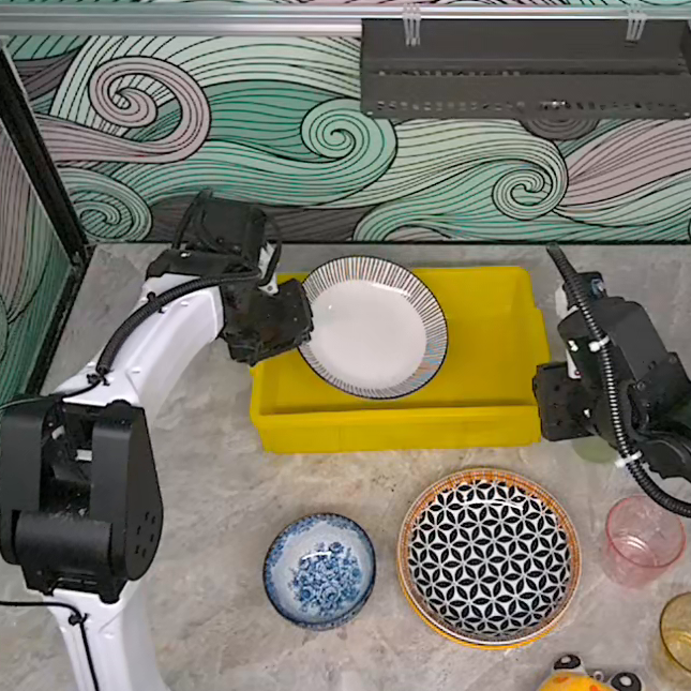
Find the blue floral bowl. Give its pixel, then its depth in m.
(320, 570), 0.855 m
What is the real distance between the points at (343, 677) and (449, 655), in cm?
11.6
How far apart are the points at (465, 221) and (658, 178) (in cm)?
30.0
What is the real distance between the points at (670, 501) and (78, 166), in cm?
98.3
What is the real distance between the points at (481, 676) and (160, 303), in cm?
51.8
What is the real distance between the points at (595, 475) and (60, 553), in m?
0.655
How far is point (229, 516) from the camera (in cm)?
94.5
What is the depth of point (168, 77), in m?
1.057
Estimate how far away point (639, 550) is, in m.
0.914
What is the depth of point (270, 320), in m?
0.831
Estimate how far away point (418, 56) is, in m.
0.956
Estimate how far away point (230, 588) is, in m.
0.890
